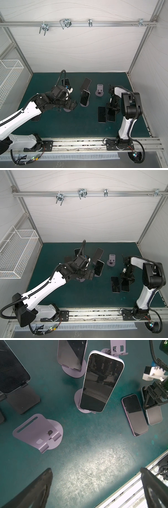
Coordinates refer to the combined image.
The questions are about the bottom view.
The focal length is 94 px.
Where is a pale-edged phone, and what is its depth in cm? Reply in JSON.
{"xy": [101, 382], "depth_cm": 20.9}
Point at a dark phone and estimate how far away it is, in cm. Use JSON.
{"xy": [71, 353], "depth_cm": 25.8}
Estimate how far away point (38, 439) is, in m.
0.213
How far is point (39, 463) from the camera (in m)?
0.268
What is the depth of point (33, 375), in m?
0.293
